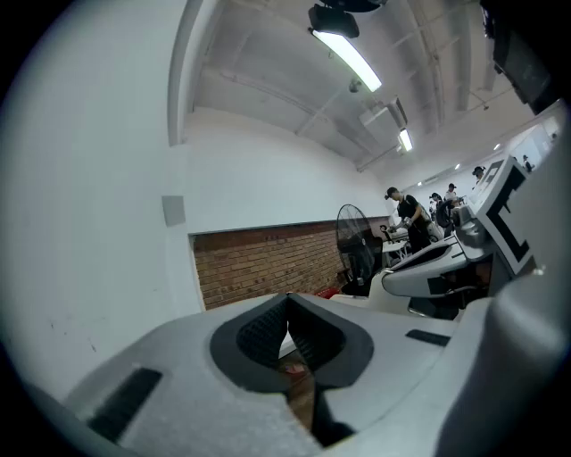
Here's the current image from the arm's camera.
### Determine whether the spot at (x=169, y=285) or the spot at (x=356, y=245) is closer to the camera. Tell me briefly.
The closer one is the spot at (x=169, y=285).

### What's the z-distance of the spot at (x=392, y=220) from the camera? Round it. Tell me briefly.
The depth is 4.3 m.

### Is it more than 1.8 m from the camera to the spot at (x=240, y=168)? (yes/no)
No

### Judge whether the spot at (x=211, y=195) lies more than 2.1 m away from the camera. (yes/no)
No

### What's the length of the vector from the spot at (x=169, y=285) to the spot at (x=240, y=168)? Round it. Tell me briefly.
About 1.2 m.

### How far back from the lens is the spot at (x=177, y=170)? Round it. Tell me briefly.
0.8 m from the camera.

